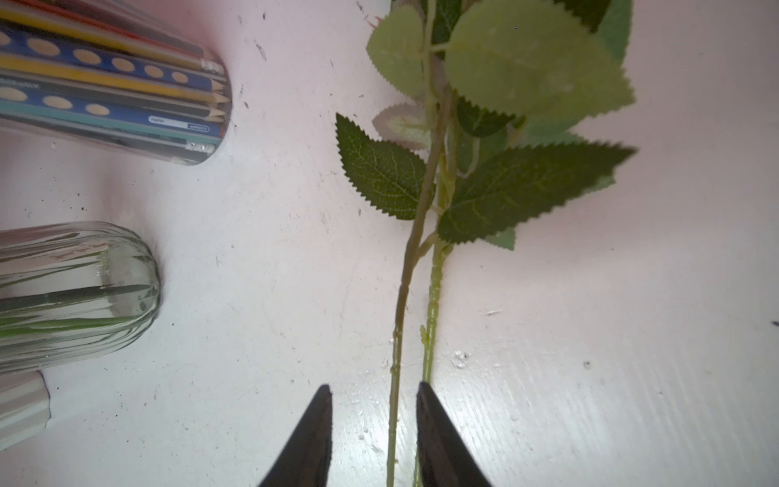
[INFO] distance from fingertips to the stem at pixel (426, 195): 8 centimetres.
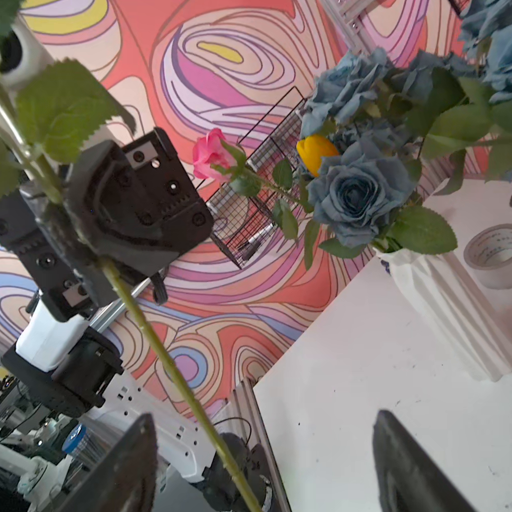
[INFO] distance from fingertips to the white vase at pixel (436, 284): 38 centimetres.
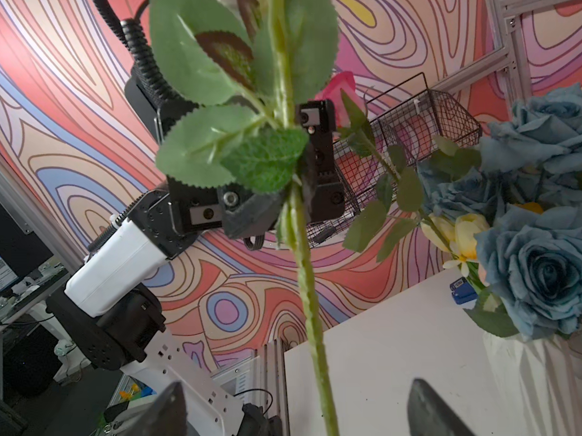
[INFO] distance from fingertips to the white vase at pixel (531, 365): 37 centimetres.
